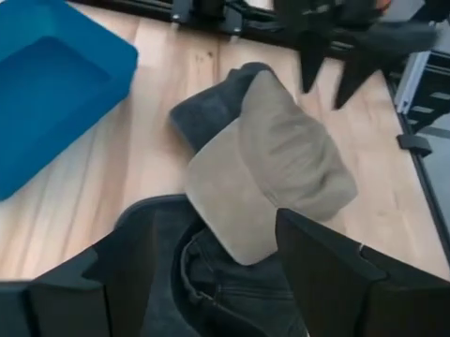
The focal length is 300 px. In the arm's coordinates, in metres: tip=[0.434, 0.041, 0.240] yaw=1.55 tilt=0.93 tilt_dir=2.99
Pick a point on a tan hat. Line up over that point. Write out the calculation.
Tan hat: pixel (268, 167)
Where the gripper would land: (162, 312)
Error right in the picture ~ 0.104 m
Error up in the picture ~ 0.142 m
Picture right, in the arm's axes = (cos(yaw), sin(yaw)) = (cos(1.55), sin(1.55)) = (0.021, 1.000)
Picture up, in the arm's axes = (-sin(yaw), cos(yaw)) = (-1.000, 0.021)
Move = error right * picture right + error up * picture up = 0.104 * (0.021, 1.000) + 0.142 * (-1.000, 0.021) = (-0.140, 0.107) m
Goal = tip + move = (0.434, 0.041) + (-0.140, 0.107) = (0.294, 0.148) m
Length of the move = sqrt((-0.140)**2 + 0.107**2) = 0.176 m
Lined up already (within 0.02 m)? 0.176 >= 0.02, so no
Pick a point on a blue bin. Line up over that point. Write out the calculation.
Blue bin: pixel (6, 83)
Where the gripper would land: (162, 312)
Error right in the picture ~ -0.230 m
Error up in the picture ~ 0.280 m
Picture right, in the arm's axes = (cos(yaw), sin(yaw)) = (cos(1.55), sin(1.55)) = (0.021, 1.000)
Picture up, in the arm's axes = (-sin(yaw), cos(yaw)) = (-1.000, 0.021)
Move = error right * picture right + error up * picture up = -0.230 * (0.021, 1.000) + 0.280 * (-1.000, 0.021) = (-0.285, -0.224) m
Goal = tip + move = (0.434, 0.041) + (-0.285, -0.224) = (0.149, -0.183) m
Length of the move = sqrt((-0.285)**2 + (-0.224)**2) = 0.362 m
Lined up already (within 0.02 m)? 0.362 >= 0.02, so no
